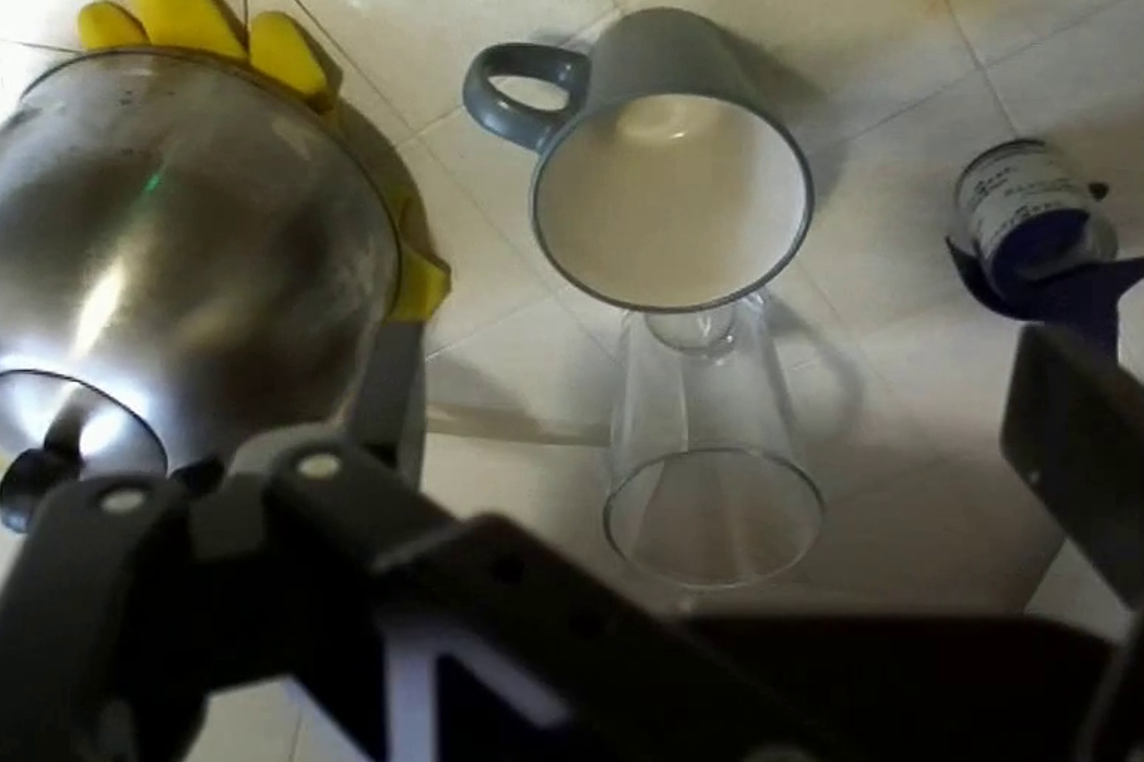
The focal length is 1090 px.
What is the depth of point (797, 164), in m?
0.368
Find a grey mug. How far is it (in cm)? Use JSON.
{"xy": [672, 186], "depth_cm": 44.0}
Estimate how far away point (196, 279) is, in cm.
40.4
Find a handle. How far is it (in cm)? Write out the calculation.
Position in the image: (514, 122)
Edge pixels: (504, 139), (542, 45)
Span in pixels = √((542 - 504)² + (139 - 45)²) = 101 px
Real span ≈ 4.0 cm
Distance from the camera = focal length · real span / span in pixels = 1090 · 4.0 / 101 = 43.2 cm
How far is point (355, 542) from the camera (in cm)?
10.2
